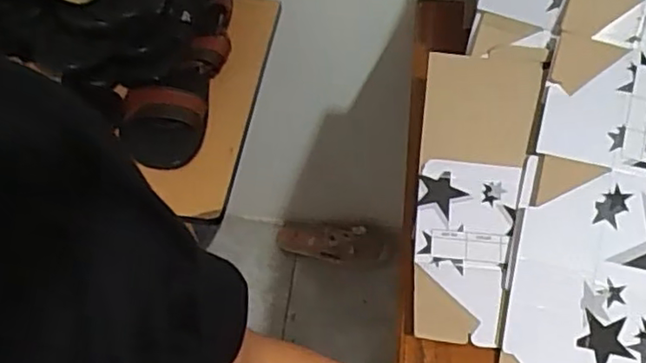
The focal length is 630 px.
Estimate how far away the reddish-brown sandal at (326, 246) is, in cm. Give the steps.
Edges: (276, 241), (390, 246)
Real span ≈ 27.8 cm
Apparent span = sqrt((390 - 276)^2 + (246 - 241)^2) = 114 px
Distance from the camera = focal length * real span / apparent span = 630 * 27.8 / 114 = 153.6 cm
